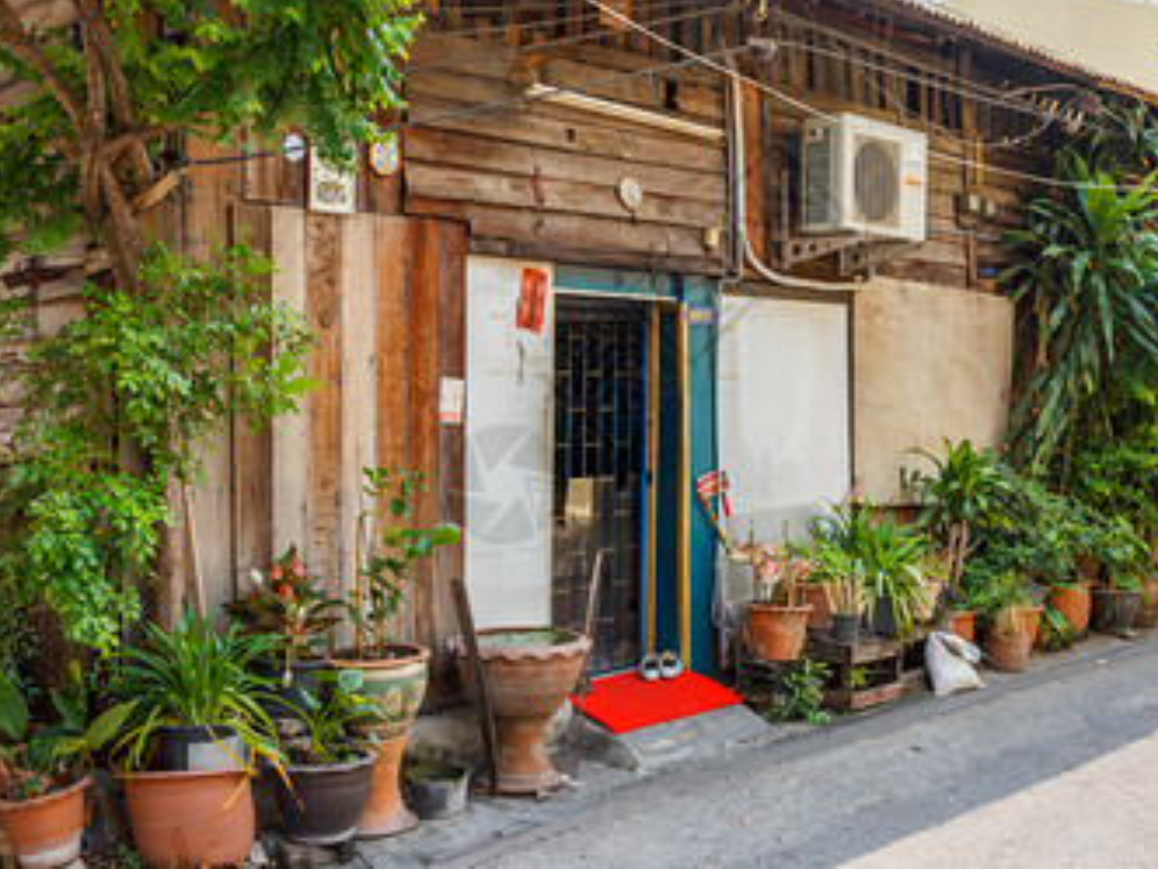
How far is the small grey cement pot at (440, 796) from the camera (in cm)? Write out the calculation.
Opposite edges: (404, 792), (468, 792)
Real size ≈ 30.4 cm
Size in pixels = 468 − 404 = 64 px
Focal length ≈ 1230 px
Distance from the camera = focal length × real size / size in pixels = 1230 × 30.4 / 64 = 584.2 cm
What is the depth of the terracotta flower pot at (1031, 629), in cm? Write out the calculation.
Opposite edges: (1028, 606), (1028, 653)
Real size ≈ 33.9 cm
Size in pixels = 653 − 606 = 47 px
Distance from the camera = focal length × real size / size in pixels = 1230 × 33.9 / 47 = 887.2 cm
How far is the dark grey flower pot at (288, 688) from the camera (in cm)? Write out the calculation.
Opposite edges: (249, 667), (328, 667)
Real size ≈ 35.5 cm
Size in pixels = 328 − 249 = 79 px
Distance from the camera = focal length × real size / size in pixels = 1230 × 35.5 / 79 = 552.7 cm
